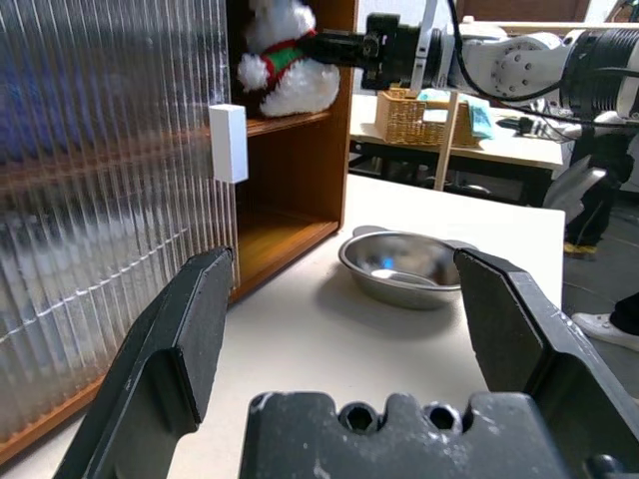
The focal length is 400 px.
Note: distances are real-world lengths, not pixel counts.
distance from the spot at (281, 309) to the spot at (26, 80) - 27.8 cm
further back: the spot at (119, 24) or the spot at (281, 309) - the spot at (281, 309)
more distant of the spot at (78, 23) / the spot at (339, 194) - the spot at (339, 194)
the spot at (78, 23)–the spot at (413, 402) distance - 25.6 cm
3D dist the spot at (159, 316) to the spot at (339, 194) - 46.2 cm
the spot at (26, 80) distance from viewpoint - 19.9 cm
viewer distance to the spot at (413, 402) - 6.3 cm
range to the spot at (159, 316) - 7.3 cm
